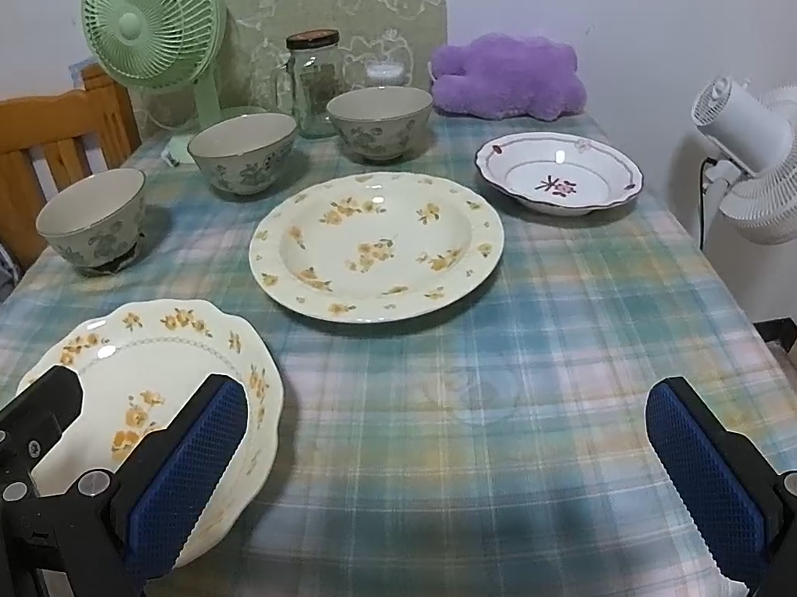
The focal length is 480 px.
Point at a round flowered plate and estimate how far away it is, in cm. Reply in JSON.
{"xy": [372, 248], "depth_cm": 41.3}
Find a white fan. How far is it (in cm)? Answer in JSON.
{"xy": [785, 145], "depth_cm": 59.6}
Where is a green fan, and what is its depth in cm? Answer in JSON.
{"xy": [151, 8], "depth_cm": 42.5}
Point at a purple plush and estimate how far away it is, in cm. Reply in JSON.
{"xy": [498, 75], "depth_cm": 64.6}
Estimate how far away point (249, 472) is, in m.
0.215
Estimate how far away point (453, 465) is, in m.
0.251
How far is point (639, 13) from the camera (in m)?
0.680
